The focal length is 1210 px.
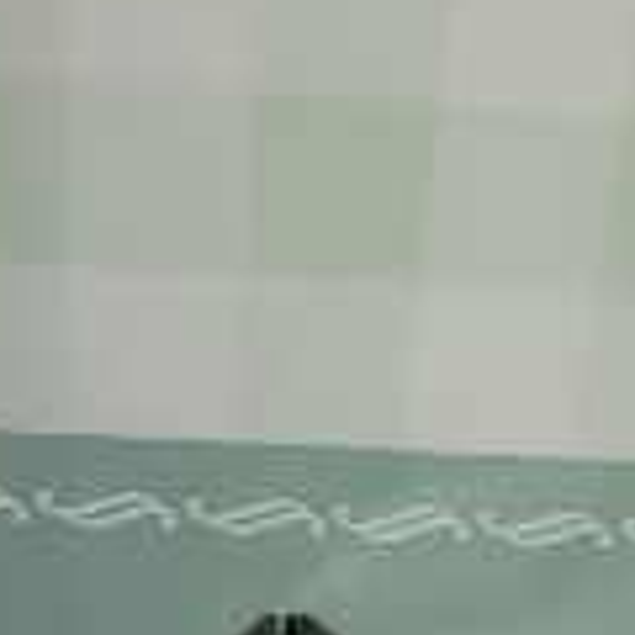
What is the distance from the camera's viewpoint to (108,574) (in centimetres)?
29.8

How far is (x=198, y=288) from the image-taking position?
28.0 centimetres

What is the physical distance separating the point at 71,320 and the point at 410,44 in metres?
0.098

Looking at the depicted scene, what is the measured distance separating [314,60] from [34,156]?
0.213 feet

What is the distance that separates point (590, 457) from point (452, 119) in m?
0.089

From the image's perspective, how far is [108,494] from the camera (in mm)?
293

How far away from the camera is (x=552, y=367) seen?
29.0cm

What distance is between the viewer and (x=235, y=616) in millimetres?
303

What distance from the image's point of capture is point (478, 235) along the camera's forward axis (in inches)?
11.05

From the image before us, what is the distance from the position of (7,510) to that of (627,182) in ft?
0.542

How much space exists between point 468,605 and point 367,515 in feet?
0.120

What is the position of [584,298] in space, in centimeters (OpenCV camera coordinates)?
(6.2, -0.4, 28.6)

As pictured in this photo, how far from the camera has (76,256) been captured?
0.276m

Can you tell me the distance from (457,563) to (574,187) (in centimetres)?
9.6

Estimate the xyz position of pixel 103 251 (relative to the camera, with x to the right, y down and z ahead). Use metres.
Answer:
(-0.049, -0.015, 0.276)

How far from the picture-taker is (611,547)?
11.93 inches

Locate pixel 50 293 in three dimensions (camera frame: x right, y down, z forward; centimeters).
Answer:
(-6.1, -0.5, 27.8)

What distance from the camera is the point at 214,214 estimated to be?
0.903 ft
